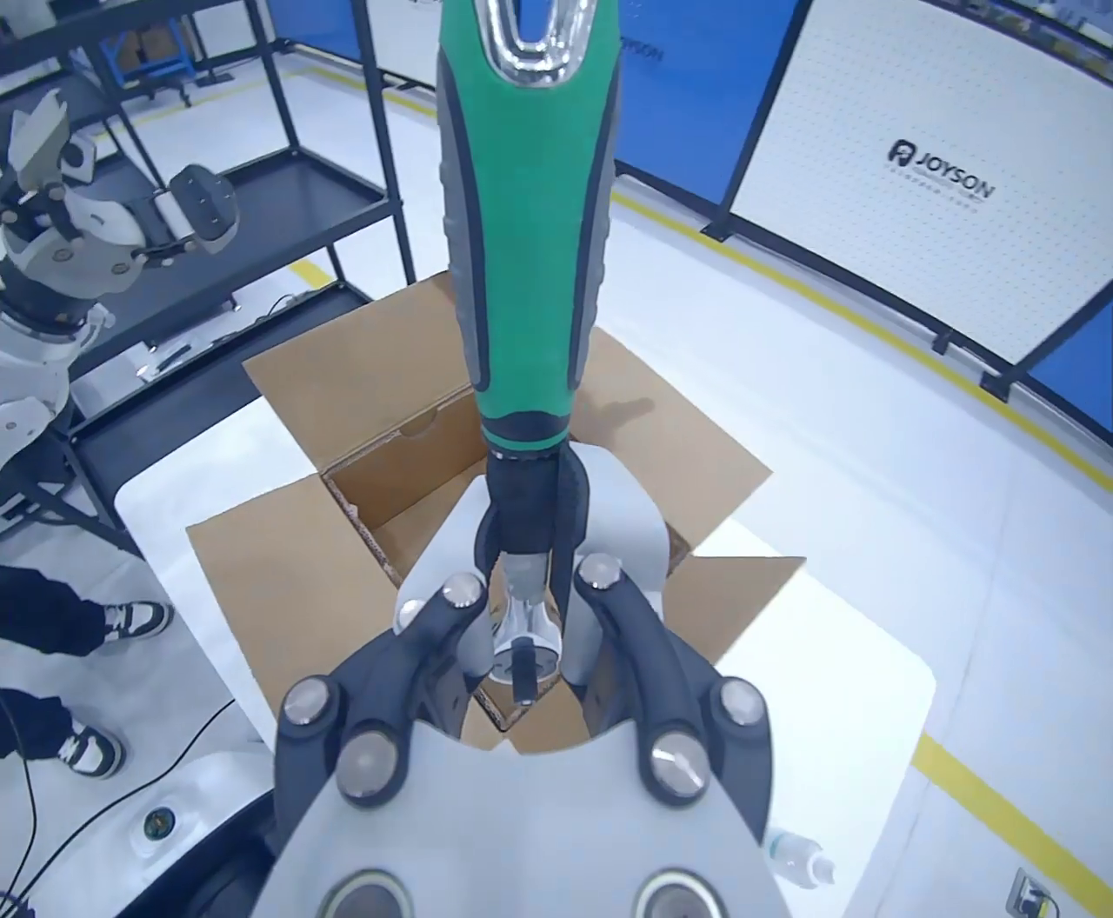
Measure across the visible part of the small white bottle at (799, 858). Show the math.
Actual size: about 3.8 cm
Edges: (790, 882), (807, 838)
Size in the image = sqrt((807 - 790)^2 + (882 - 838)^2) = 47 px
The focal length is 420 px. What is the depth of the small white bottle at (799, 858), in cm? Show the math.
Depth = focal length * actual size / size in the image = 420 * 3.8 / 47 = 34.0 cm
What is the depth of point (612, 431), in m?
0.443
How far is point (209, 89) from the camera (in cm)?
248.7
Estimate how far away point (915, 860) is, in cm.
89.4
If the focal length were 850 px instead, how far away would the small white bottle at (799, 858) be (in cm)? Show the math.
Depth = focal length * actual size / size in the image = 850 * 3.8 / 47 = 68.7 cm
